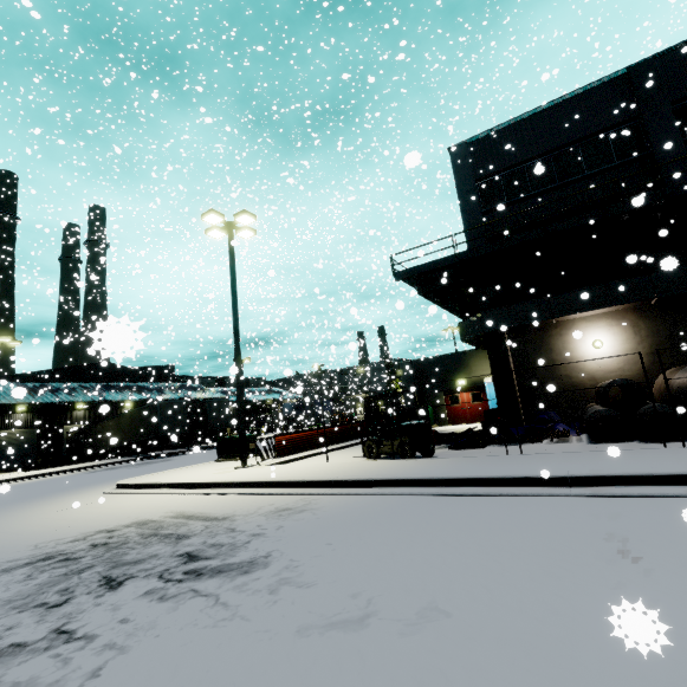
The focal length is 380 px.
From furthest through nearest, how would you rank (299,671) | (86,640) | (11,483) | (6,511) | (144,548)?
(11,483) → (6,511) → (144,548) → (86,640) → (299,671)

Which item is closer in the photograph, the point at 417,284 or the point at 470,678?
the point at 470,678

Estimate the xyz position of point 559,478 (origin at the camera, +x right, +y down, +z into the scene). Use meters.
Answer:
(3.86, 2.40, 6.73)

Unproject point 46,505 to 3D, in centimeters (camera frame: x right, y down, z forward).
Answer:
(-963, 526, 1250)

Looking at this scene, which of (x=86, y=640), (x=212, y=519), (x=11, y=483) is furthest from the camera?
(x=11, y=483)

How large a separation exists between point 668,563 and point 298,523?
5.09 metres

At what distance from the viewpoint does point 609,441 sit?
10.6 m

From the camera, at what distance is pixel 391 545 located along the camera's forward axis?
5.04 meters

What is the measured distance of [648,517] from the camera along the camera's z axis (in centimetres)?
494

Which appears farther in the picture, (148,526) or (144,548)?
(148,526)

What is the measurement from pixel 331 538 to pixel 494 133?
68.8 feet

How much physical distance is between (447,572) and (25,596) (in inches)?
206

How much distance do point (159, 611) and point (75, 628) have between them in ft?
2.55

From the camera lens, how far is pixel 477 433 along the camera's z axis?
14339 millimetres

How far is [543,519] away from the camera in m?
5.32

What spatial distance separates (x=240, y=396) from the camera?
14655 millimetres

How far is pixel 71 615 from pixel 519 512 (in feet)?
19.2

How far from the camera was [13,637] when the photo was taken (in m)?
3.78

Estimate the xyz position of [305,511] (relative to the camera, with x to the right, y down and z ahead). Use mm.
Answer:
(-734, 3280, 7466)

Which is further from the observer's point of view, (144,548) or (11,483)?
(11,483)

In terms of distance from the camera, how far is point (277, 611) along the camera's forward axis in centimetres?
365

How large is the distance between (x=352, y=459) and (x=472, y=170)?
15723mm

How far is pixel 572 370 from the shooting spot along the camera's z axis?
1650 centimetres
